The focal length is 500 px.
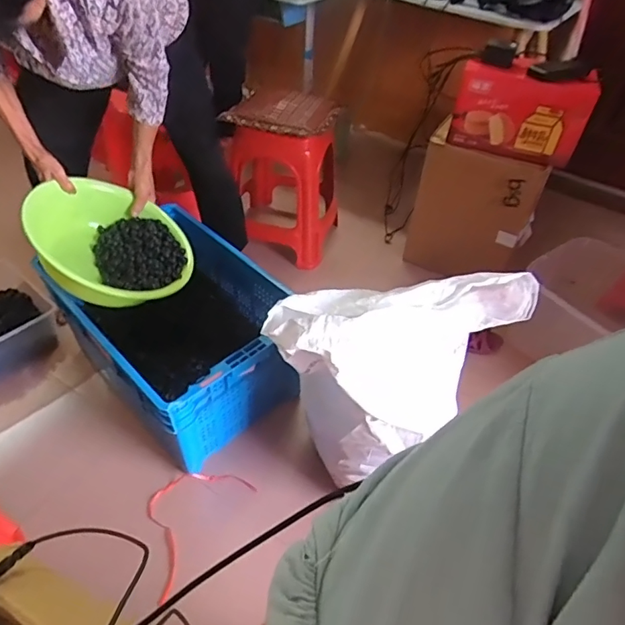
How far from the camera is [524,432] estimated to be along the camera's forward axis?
16.0 cm

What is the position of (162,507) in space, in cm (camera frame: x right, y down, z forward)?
(-32.0, 41.8, 106.0)

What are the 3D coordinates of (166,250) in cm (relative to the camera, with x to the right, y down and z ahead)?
(-33.2, -14.1, 113.4)

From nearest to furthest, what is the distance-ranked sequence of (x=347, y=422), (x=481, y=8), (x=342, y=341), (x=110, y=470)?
(x=342, y=341) → (x=347, y=422) → (x=110, y=470) → (x=481, y=8)

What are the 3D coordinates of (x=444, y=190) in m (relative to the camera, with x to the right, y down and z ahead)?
(0.434, -0.398, 1.620)

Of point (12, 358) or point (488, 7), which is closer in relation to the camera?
point (12, 358)

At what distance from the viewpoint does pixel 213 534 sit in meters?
1.039

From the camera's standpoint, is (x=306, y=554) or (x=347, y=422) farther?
(x=347, y=422)

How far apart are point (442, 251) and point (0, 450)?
1534mm

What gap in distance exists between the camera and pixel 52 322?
1.285 meters

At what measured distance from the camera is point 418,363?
0.811 m

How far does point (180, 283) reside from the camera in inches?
42.85

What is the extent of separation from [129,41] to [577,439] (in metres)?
1.006

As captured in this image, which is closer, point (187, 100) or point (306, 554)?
point (306, 554)

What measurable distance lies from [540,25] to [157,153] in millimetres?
1305

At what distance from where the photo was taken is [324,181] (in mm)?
1793

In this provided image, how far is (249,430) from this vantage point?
120.7 centimetres

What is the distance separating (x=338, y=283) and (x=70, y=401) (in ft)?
3.127

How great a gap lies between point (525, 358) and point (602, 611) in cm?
142.0

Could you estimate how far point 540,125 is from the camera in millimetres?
1309

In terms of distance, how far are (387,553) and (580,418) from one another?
0.089 metres

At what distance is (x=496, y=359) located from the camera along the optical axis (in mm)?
1443

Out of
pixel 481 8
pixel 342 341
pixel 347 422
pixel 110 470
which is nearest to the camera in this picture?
pixel 342 341
